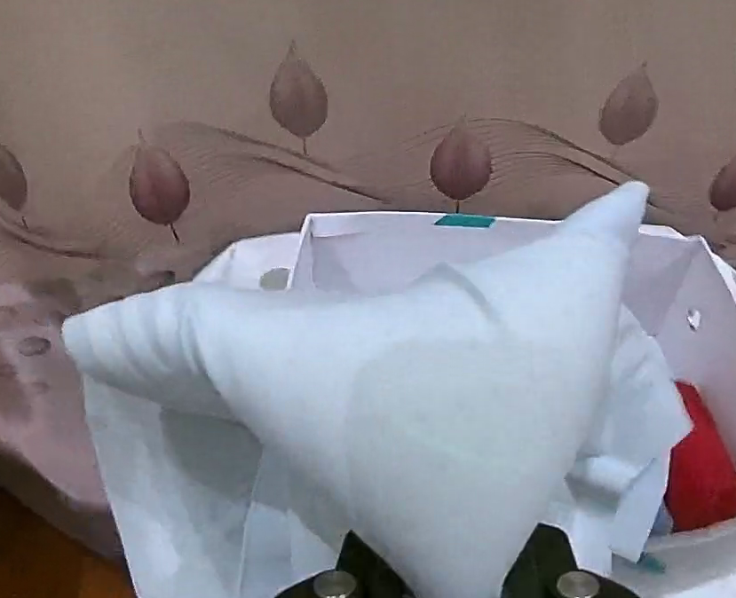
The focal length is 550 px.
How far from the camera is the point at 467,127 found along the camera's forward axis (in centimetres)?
45.8

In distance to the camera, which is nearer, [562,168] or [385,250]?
[385,250]

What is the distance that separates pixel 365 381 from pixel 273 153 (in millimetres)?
434

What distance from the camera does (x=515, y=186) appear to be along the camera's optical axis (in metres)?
0.507

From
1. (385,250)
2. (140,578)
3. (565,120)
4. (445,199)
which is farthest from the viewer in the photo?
(445,199)

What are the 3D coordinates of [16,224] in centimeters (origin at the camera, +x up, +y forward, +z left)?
(7.7, 45.7, 35.2)

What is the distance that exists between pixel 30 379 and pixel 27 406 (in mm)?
37

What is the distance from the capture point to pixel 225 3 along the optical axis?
372 millimetres

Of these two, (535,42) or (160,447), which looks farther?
(535,42)

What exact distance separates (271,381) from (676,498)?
0.292 metres

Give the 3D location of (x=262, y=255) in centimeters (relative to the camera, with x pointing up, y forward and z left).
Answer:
(4.1, 50.0, 9.8)

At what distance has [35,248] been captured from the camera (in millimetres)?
477

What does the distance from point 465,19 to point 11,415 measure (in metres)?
0.647

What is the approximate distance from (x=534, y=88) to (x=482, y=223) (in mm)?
155

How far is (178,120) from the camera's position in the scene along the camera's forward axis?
0.447m

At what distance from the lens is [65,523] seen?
67.2cm

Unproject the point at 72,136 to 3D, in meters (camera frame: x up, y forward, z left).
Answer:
(0.145, 0.421, 0.267)

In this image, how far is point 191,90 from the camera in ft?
1.400

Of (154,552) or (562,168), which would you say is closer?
(154,552)

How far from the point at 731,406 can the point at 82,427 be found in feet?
2.137

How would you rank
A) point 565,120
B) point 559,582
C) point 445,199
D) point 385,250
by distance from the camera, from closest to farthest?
1. point 559,582
2. point 385,250
3. point 565,120
4. point 445,199

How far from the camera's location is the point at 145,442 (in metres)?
0.143

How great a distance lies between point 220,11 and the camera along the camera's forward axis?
37.7 cm
